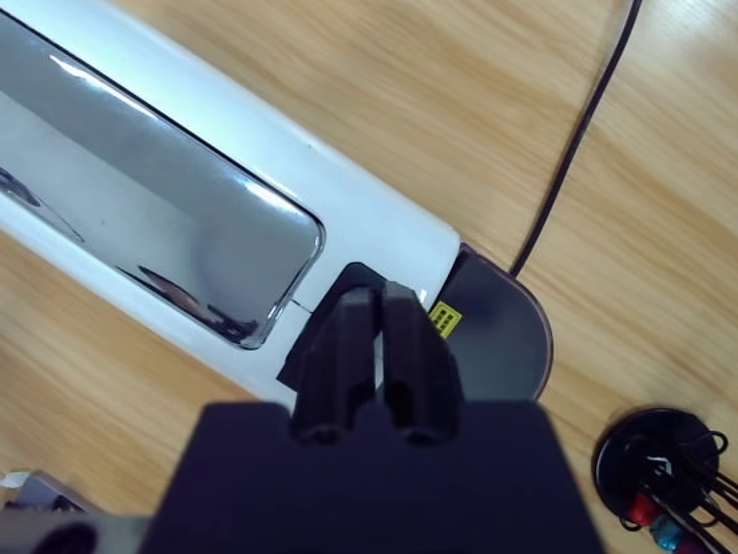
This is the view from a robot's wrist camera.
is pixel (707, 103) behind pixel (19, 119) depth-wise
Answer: yes
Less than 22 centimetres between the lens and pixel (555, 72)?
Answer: no
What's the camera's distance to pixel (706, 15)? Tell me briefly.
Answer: It's roughly 33.1 centimetres from the lens.
